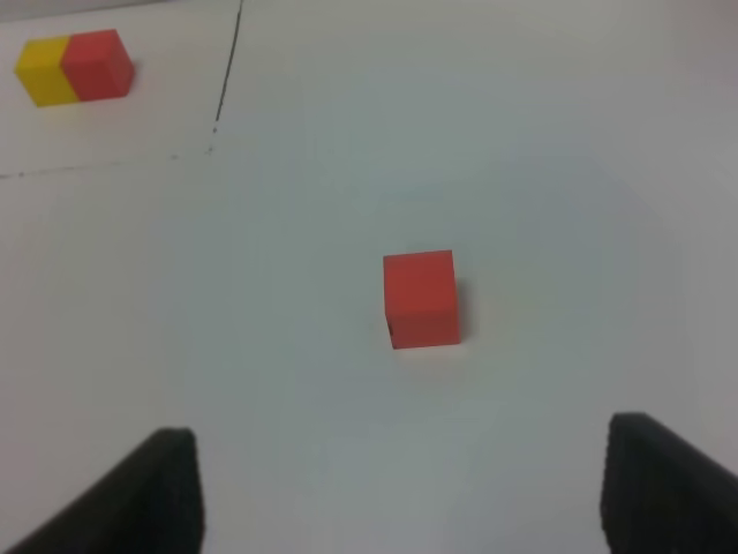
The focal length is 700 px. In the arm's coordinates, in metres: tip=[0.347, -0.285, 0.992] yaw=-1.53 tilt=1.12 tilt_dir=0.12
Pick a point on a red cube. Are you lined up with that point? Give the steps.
Red cube: at (422, 298)
Going straight down, the gripper lands: below the picture
Gap right in the picture ≈ 0.004 m
Gap up in the picture ≈ 0.177 m
Picture right, in the arm's axes = (cos(yaw), sin(yaw)) = (cos(-1.53), sin(-1.53)) = (0.041, -0.999)
Picture up, in the arm's axes = (-sin(yaw), cos(yaw)) = (0.999, 0.041)
Move = gap right × picture right + gap up × picture up = 0.004 × (0.041, -0.999) + 0.177 × (0.999, 0.041) = (0.177, 0.003) m
Goal = tip + move = (0.347, -0.285) + (0.177, 0.003) = (0.524, -0.282) m
Distance to move = √(0.177² + 0.003²) = 0.177 m
Lined up (within 0.02 m)? 0.177 ≥ 0.02, so no
